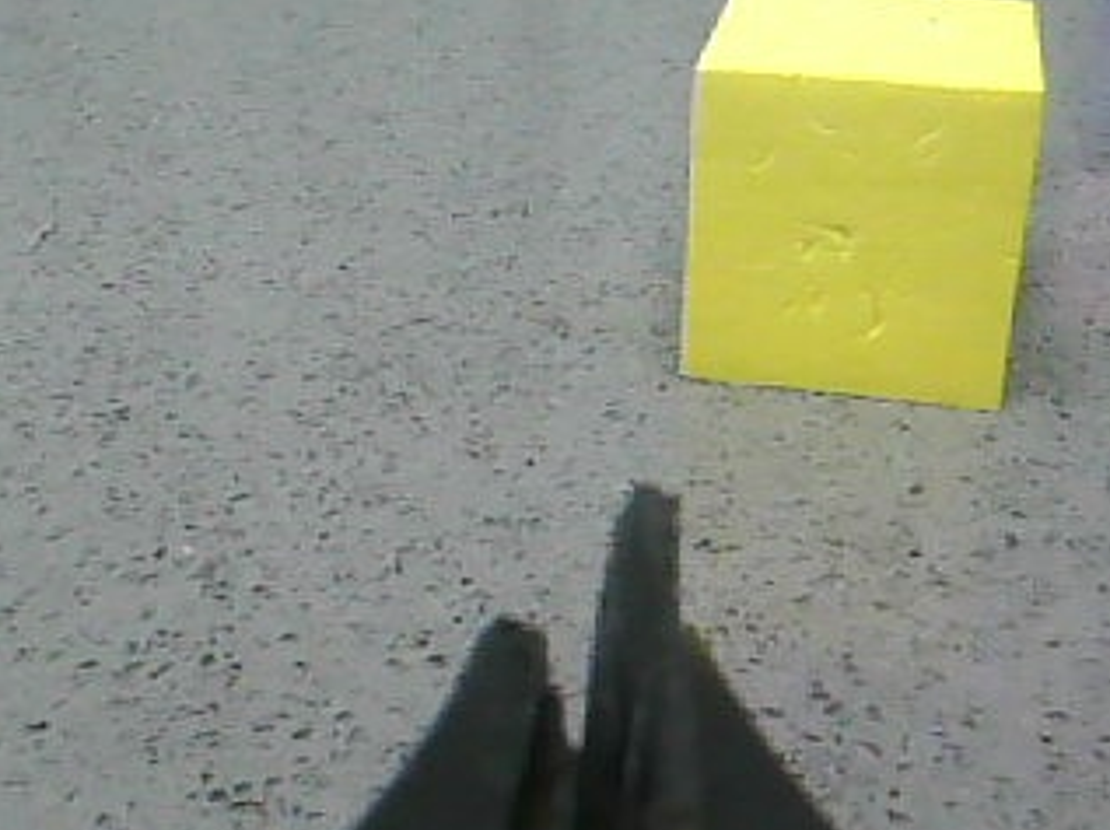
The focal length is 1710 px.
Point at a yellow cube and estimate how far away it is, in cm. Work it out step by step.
Location: (866, 120)
Edge pixels: (690, 175), (1028, 206)
Size in the image = √((1028 - 690)² + (206 - 175)²) = 339 px
True size ≈ 5.9 cm
Depth = focal length · true size / size in the image = 1710 · 5.9 / 339 = 29.8 cm
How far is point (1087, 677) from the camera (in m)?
0.247
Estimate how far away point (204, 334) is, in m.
0.341
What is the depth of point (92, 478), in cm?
29.2
